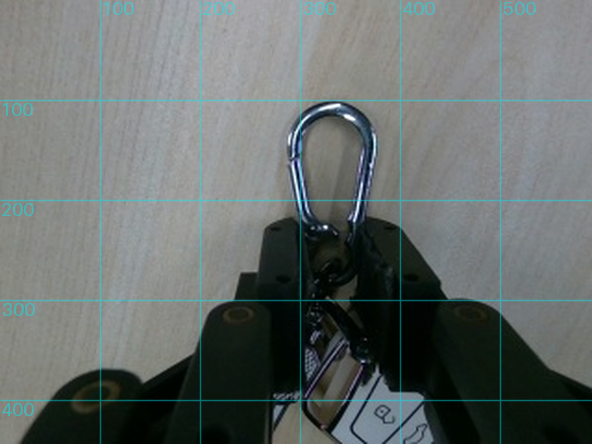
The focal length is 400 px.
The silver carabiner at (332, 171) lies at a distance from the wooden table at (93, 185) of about sixty-four millimetres.
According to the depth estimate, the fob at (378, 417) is ninety-two millimetres from the camera.
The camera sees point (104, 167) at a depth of one hundred seven millimetres.
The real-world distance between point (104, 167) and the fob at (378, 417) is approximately ninety-three millimetres.
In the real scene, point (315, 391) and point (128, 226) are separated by sixty-six millimetres, point to point.
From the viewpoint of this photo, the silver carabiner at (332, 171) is one hundred seven millimetres away.
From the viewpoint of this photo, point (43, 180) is one hundred eight millimetres away.
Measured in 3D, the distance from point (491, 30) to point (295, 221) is sixty-eight millimetres.
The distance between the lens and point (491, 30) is ninety-nine millimetres.
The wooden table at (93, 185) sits one hundred eight millimetres from the camera.
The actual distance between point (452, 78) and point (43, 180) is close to one hundred eleven millimetres.
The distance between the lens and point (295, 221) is one hundred three millimetres.
